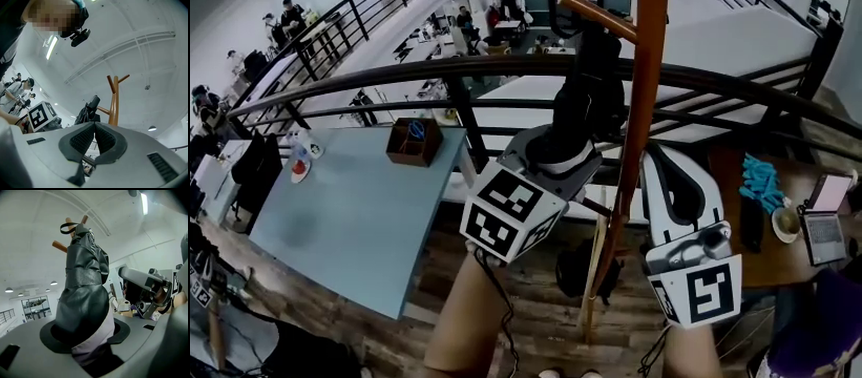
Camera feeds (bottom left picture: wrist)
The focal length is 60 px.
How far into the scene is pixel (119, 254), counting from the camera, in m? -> approx. 2.15 meters
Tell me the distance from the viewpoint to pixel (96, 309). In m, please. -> approx. 0.08 meters
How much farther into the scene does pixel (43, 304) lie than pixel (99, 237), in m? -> approx. 1.94 meters
